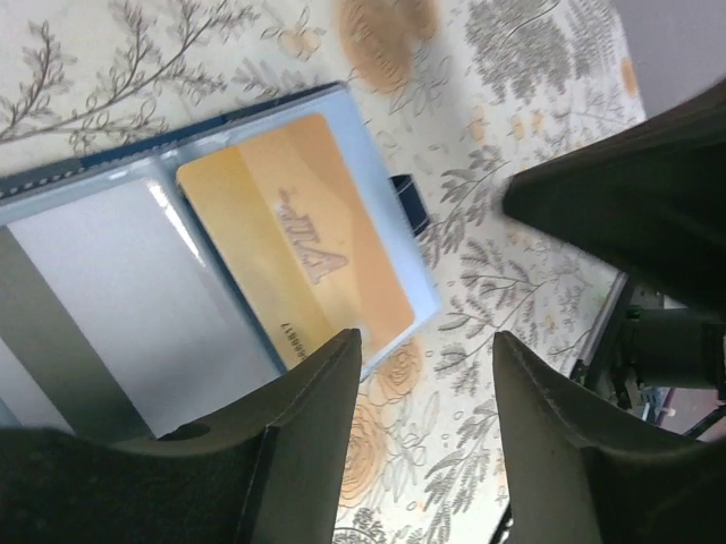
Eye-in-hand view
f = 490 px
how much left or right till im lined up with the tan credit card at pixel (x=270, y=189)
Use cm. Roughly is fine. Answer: The side-to-side move that centers the gripper on the tan credit card at pixel (x=270, y=189) is 5 cm to the left.
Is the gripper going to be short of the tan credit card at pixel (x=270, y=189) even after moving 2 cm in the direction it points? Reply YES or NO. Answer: YES
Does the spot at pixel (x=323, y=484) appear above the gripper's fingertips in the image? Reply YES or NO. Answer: NO.
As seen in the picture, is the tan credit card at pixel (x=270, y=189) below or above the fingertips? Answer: The tan credit card at pixel (x=270, y=189) appears above the fingertips in the picture.
